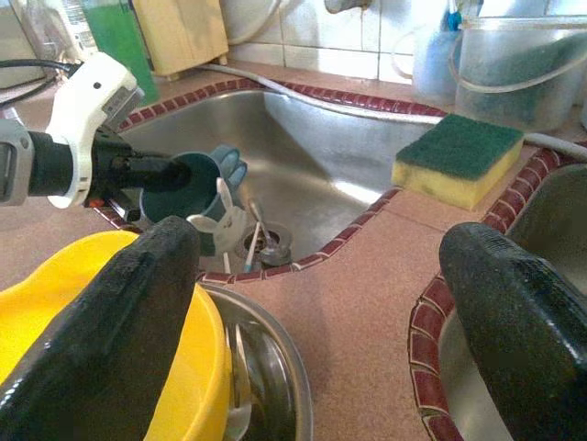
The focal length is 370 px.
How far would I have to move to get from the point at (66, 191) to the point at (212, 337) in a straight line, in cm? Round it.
18
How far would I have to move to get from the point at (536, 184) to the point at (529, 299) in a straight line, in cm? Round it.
28
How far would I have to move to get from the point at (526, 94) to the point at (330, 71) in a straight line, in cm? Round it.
33
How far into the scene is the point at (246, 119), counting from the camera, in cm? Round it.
61
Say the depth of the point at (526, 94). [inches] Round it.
12
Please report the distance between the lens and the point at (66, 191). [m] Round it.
0.25
